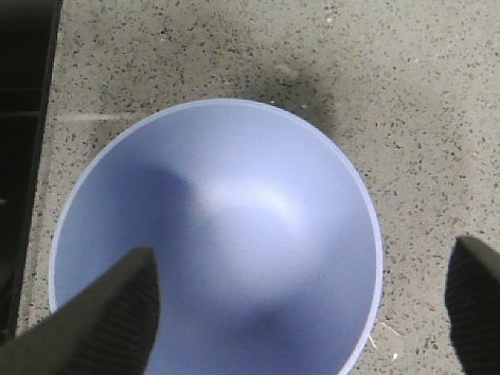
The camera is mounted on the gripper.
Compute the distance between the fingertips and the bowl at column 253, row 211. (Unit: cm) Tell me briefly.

About 18.5 centimetres.

